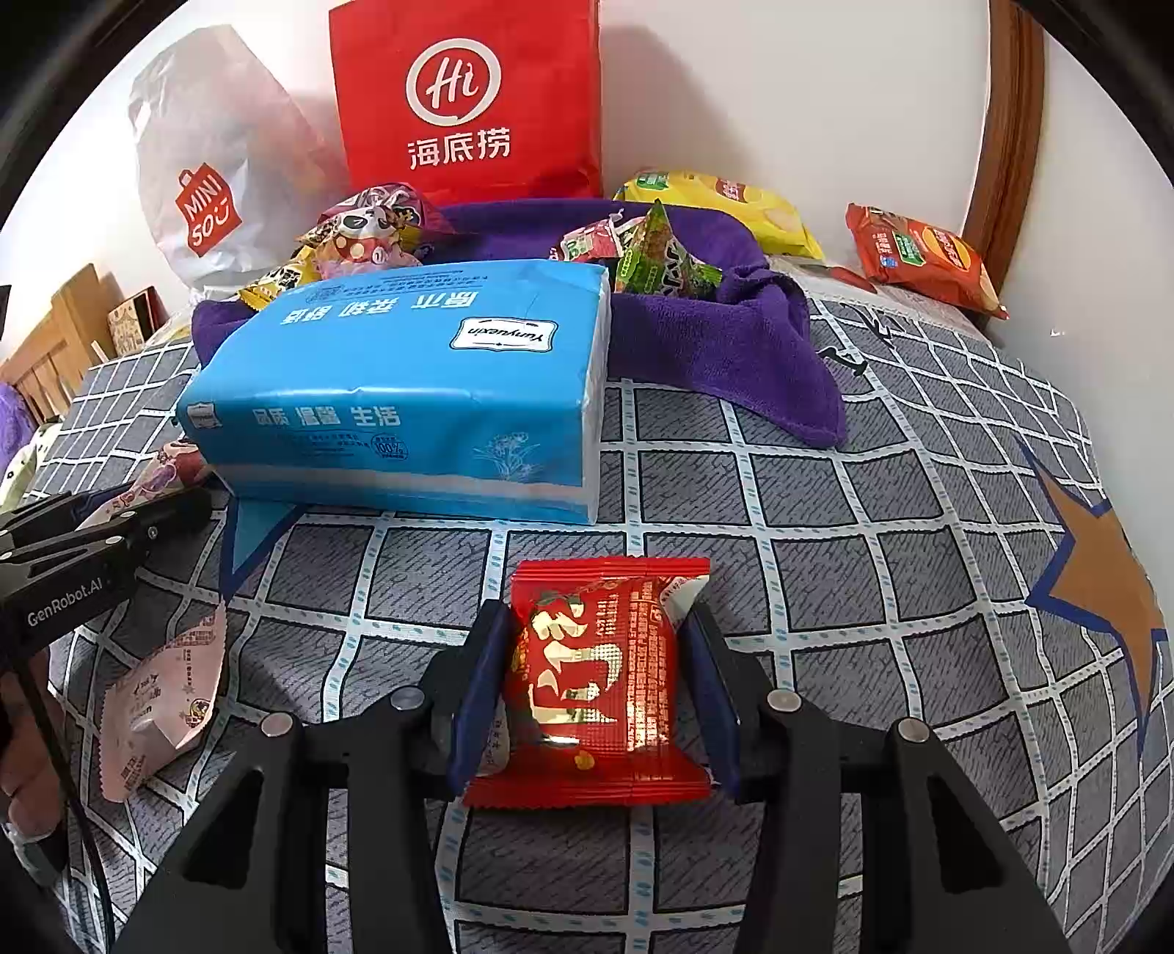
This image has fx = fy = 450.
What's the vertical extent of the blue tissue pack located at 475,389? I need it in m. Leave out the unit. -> 0.060
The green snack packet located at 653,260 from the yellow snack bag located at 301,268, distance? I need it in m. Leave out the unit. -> 0.220
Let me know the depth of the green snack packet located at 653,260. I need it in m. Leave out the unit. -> 0.186
